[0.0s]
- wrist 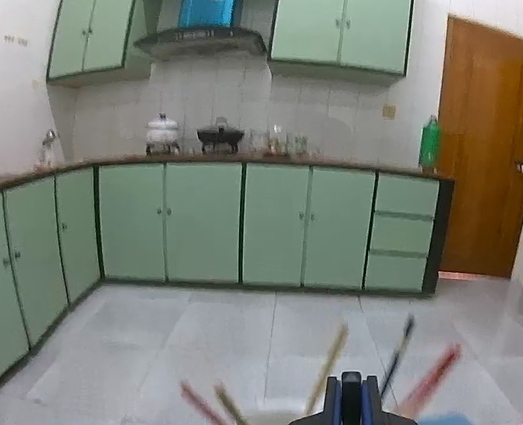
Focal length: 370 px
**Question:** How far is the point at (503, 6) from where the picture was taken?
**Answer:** 2.11 m

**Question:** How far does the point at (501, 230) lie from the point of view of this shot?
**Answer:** 2.44 m

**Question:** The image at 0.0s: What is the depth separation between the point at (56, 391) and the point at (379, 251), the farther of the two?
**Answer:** 0.85 m

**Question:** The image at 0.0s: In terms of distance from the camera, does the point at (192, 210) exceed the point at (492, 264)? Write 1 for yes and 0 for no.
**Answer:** 0

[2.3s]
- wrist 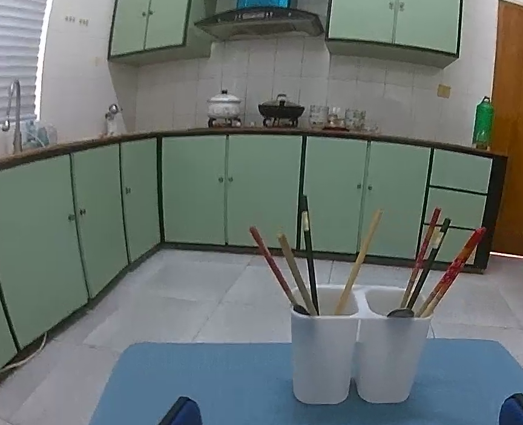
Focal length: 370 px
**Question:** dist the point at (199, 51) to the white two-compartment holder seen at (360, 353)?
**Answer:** 2.59 m

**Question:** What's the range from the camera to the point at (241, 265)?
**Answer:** 2.15 m

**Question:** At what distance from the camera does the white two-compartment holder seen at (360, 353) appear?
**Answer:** 0.36 m

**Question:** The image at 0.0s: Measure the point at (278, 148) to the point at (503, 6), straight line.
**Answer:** 2.08 m

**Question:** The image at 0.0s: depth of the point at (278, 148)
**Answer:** 2.16 m

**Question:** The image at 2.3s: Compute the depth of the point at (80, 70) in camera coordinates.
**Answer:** 2.14 m

